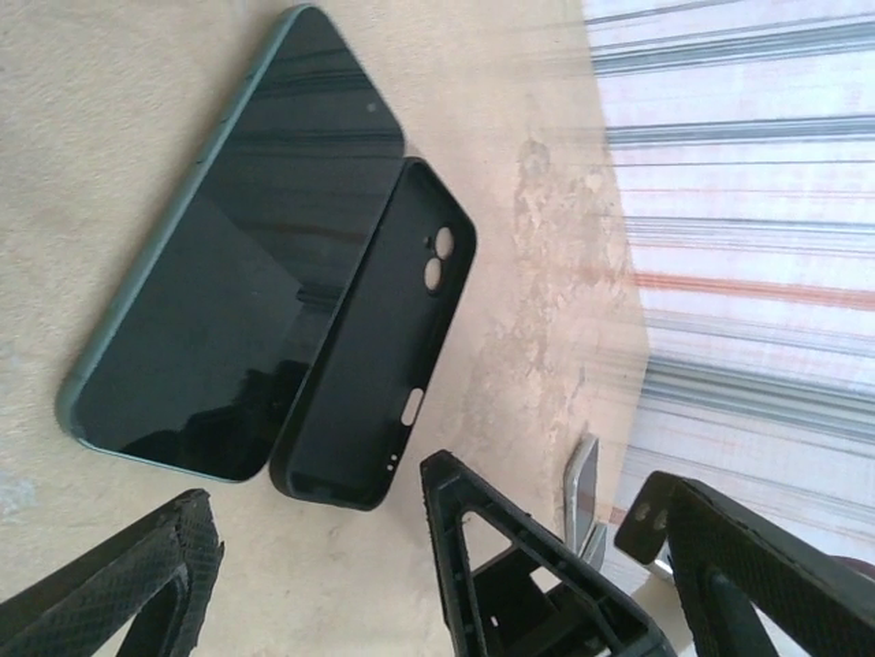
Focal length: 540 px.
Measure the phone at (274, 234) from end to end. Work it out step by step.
True span ≈ 14.6 cm
Edge pixels: (143, 459), (367, 76)
Span in pixels = √((367 − 143)² + (459 − 76)²) = 444 px
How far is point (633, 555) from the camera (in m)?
0.232
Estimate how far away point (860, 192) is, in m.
0.462
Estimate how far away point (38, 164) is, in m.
0.120
